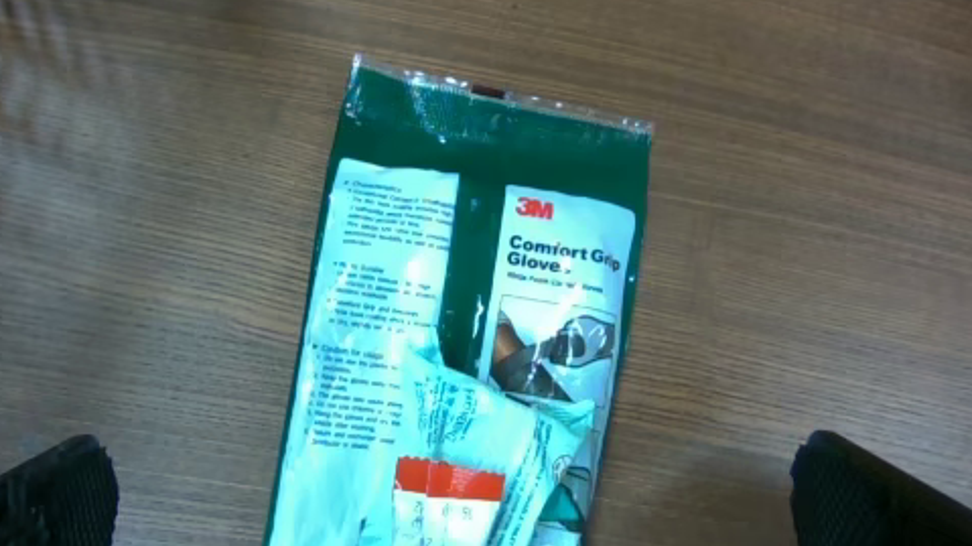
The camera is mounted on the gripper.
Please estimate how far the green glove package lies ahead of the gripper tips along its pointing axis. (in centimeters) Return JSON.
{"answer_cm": 16.1}

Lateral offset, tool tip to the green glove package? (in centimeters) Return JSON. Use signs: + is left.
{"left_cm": -0.5}

